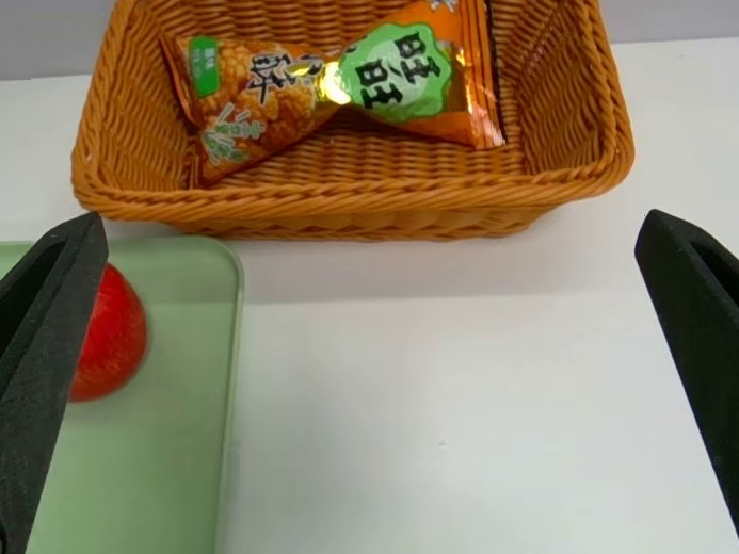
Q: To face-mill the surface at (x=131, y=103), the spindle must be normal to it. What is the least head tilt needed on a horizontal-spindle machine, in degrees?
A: About 17 degrees
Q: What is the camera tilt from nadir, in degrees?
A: About 30 degrees
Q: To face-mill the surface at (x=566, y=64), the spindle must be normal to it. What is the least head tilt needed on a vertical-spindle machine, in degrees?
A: About 73 degrees
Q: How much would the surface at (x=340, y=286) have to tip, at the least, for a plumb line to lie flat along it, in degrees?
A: About 90 degrees
